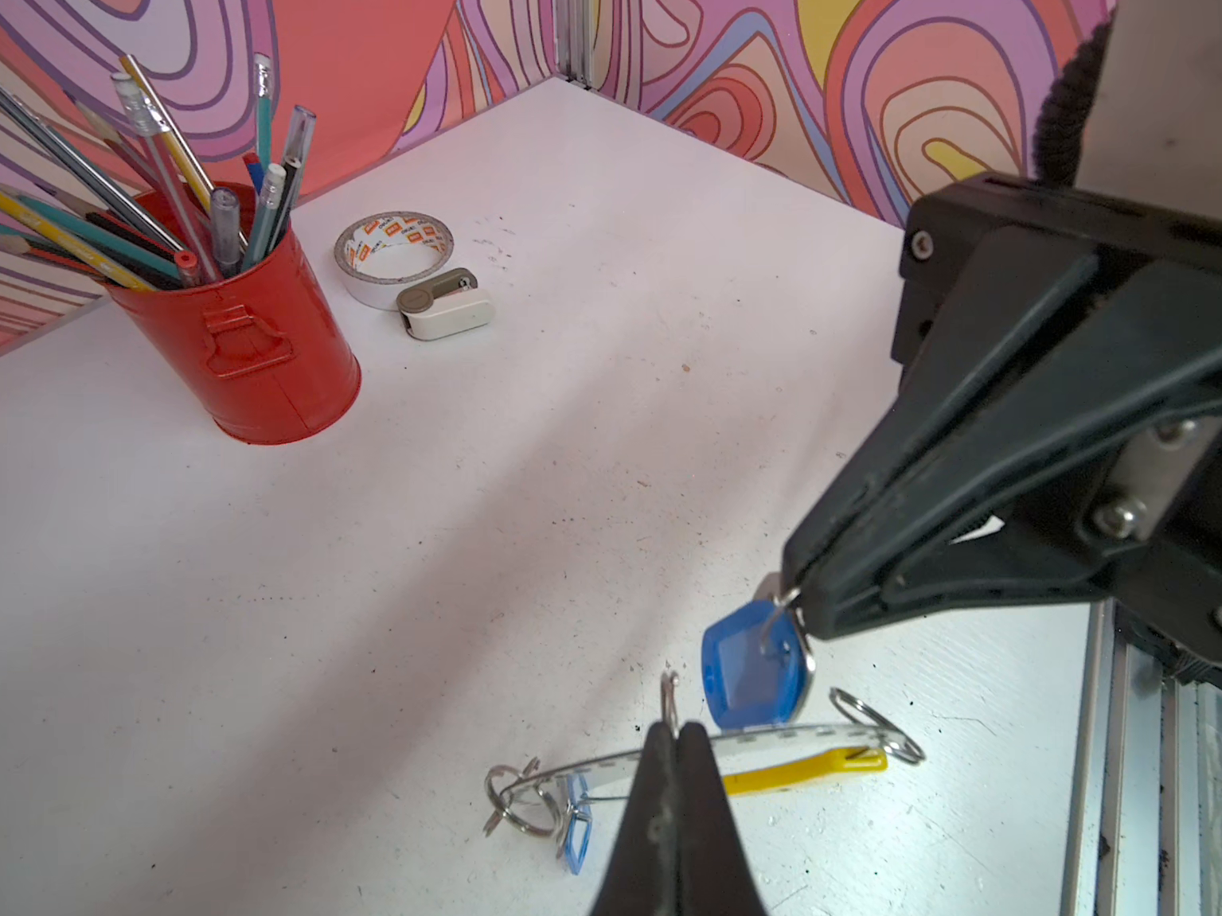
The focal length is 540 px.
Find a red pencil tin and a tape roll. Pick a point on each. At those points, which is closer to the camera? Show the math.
Red pencil tin: at (247, 334), depth ≈ 29.0 cm
Tape roll: at (396, 245), depth ≈ 47.2 cm
Comparison: 29.0 < 47.2
Closer: red pencil tin
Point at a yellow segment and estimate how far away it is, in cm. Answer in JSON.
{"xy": [51, 228], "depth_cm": 22.7}
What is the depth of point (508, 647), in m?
0.299
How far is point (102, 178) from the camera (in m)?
0.274
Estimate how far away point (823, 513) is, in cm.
8.9
